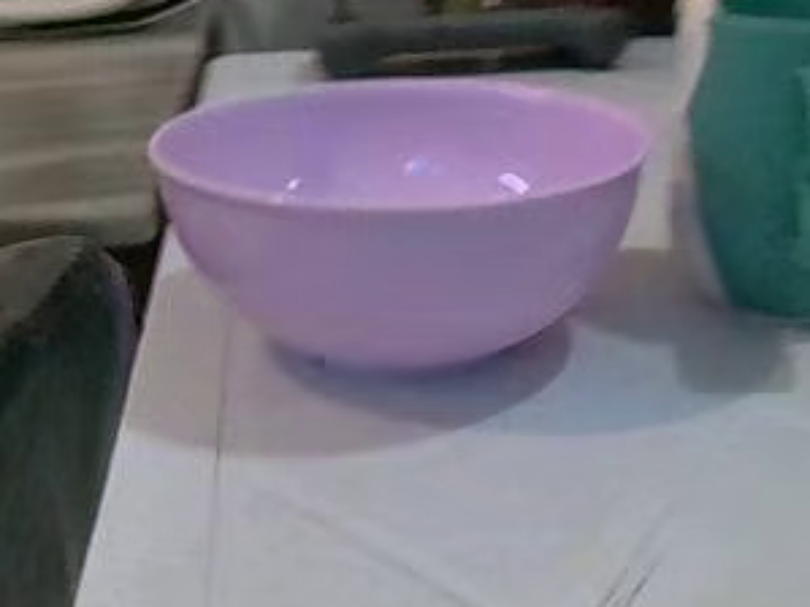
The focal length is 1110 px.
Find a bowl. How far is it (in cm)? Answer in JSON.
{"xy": [399, 218], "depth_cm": 26.8}
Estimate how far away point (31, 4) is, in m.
0.827
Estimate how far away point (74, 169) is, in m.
0.536
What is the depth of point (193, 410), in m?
0.315
